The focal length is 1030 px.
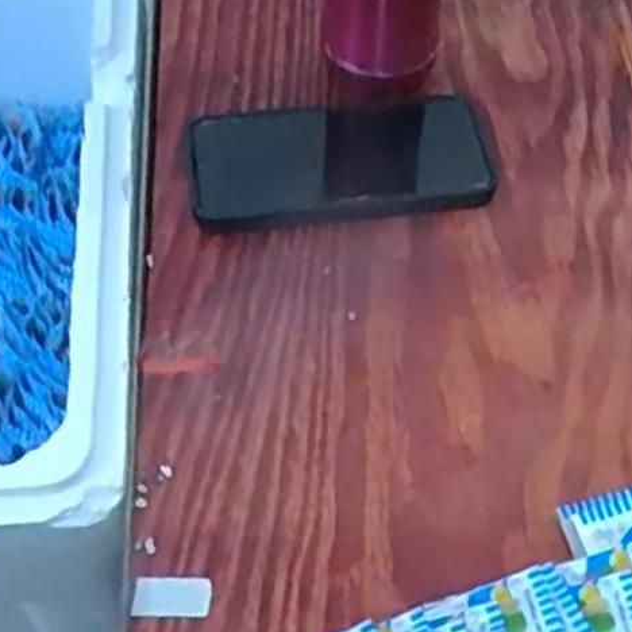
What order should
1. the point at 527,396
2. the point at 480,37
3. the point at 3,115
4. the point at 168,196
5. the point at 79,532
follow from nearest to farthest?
the point at 79,532 → the point at 527,396 → the point at 168,196 → the point at 480,37 → the point at 3,115

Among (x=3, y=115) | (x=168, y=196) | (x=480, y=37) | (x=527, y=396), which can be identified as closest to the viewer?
(x=527, y=396)

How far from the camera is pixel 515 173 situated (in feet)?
1.934

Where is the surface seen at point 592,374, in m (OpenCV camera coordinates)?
(0.138, 0.029, 0.509)

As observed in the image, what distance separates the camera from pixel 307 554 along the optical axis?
450mm

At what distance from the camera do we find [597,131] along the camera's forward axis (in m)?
0.616

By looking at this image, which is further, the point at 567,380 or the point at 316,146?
the point at 316,146

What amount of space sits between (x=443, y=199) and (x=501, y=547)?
0.688ft

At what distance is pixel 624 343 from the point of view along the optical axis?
1.711 ft

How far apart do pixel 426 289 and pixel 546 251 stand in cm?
7.0

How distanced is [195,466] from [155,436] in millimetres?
26

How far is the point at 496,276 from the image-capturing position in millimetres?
548

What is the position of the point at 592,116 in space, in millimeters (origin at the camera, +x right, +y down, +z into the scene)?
(167, -120, 623)

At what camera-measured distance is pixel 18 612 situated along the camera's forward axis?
0.512 meters

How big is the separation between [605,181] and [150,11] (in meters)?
0.311

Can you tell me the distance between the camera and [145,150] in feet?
1.974

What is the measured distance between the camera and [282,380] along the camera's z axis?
50.9cm

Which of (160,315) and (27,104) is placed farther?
(27,104)

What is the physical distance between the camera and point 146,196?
58.2cm

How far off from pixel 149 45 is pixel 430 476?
1.128ft

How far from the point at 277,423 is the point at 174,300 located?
10.0cm

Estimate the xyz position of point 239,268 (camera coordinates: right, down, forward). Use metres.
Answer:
(-0.040, -0.025, 0.557)

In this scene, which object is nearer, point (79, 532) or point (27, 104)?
point (79, 532)
